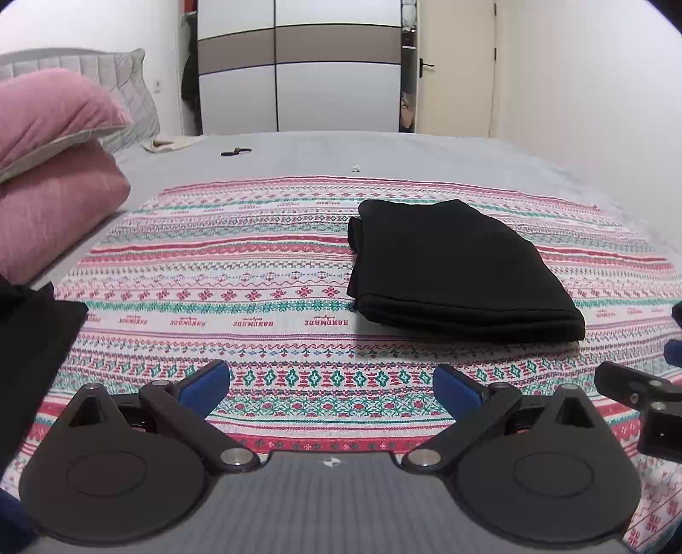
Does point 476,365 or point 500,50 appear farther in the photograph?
point 500,50

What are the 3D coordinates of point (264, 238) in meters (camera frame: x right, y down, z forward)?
(-0.089, -0.065, 0.391)

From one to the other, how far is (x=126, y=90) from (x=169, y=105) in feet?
2.385

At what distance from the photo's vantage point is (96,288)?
0.296m

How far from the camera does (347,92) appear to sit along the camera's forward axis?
6.090 feet

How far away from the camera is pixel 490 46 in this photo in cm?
180.2

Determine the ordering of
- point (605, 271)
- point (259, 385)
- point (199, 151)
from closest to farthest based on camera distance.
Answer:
1. point (259, 385)
2. point (605, 271)
3. point (199, 151)

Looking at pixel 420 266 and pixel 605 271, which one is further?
pixel 605 271

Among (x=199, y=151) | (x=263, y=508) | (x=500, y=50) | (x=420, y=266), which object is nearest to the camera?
(x=263, y=508)

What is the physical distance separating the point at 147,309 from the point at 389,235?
0.254 metres

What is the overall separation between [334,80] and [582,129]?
1.630 metres

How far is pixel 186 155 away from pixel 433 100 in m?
2.017

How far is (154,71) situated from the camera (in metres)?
1.437

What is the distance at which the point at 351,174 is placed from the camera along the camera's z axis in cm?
65.7

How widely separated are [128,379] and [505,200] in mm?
664

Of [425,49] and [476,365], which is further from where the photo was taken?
[425,49]

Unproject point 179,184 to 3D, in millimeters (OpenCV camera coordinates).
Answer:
(-356, -241, 638)

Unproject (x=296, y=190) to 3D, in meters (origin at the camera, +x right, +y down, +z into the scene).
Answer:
(-0.069, -0.180, 0.557)

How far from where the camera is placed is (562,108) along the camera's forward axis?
54.01 inches

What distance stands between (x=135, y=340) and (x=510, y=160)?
3.828ft

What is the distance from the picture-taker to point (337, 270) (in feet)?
1.085

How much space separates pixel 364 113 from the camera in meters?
1.929

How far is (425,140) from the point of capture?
45.80 inches
